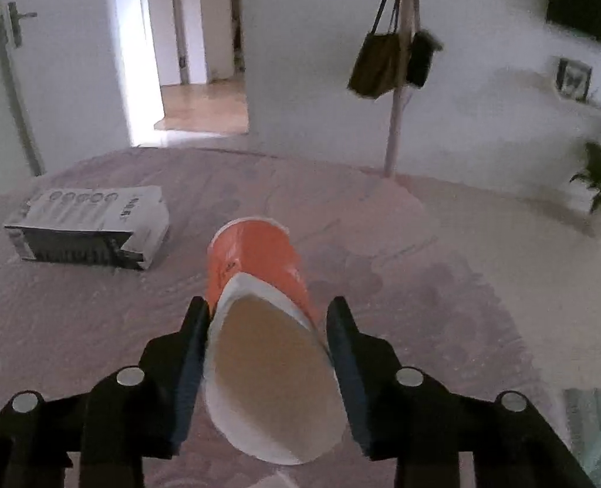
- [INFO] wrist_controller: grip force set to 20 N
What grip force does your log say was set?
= 20 N
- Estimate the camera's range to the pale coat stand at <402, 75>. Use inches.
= 45.9
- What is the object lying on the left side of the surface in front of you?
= A white and dark box
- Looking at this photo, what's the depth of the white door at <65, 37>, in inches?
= 43.4
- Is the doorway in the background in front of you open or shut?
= The doorway is open.
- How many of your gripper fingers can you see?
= You can see two gripper fingers.
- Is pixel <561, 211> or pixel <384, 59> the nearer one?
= pixel <384, 59>
